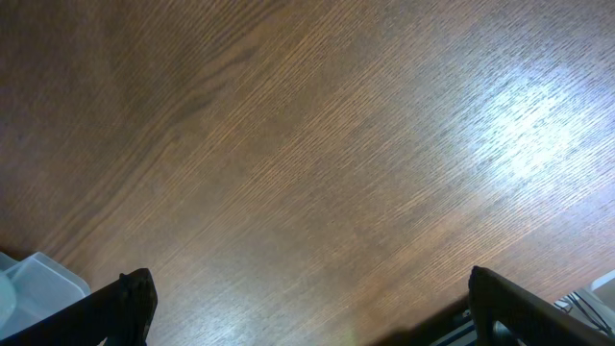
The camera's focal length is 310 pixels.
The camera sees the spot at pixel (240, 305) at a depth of 34 cm.
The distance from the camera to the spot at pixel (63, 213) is 30 cm.
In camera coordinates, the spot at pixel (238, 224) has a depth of 30 cm.
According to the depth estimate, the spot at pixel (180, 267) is 32 cm from the camera.
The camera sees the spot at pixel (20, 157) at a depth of 28 cm.
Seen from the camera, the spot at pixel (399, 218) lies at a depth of 29 cm.
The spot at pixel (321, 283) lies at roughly 32 cm from the camera.
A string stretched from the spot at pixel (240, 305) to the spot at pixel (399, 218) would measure 19 cm.
